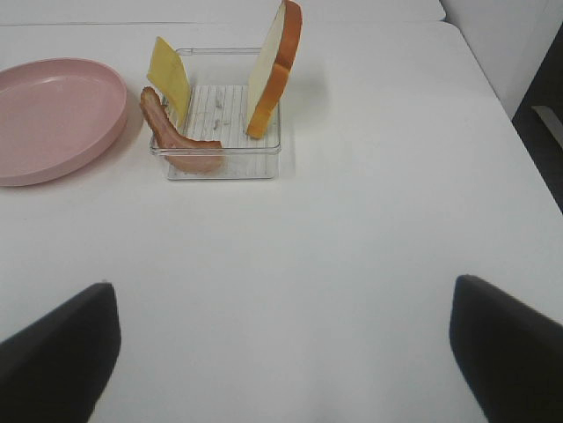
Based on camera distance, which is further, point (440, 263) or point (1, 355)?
point (440, 263)

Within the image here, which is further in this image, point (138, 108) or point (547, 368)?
point (138, 108)

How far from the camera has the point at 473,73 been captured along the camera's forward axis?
60.6 centimetres

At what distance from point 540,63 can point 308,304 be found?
1.301 feet

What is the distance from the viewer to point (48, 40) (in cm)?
66.2

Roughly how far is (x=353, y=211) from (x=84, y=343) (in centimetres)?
36.9

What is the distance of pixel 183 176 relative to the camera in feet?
1.564

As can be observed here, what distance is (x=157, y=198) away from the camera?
1.519 feet

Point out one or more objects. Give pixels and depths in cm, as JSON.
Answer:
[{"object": "bread", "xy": [274, 69], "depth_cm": 44.3}]

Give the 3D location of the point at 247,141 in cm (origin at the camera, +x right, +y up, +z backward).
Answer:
(-4.0, 6.4, -51.7)

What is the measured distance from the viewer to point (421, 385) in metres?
0.337

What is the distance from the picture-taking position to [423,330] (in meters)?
0.366

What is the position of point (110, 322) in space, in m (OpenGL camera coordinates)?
(-0.044, -0.032, -0.114)

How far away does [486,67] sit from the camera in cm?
60.6

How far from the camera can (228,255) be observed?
416mm

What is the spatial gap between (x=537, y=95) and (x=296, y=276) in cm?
171.5

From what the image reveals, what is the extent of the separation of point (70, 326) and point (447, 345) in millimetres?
331

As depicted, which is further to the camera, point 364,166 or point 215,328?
point 364,166
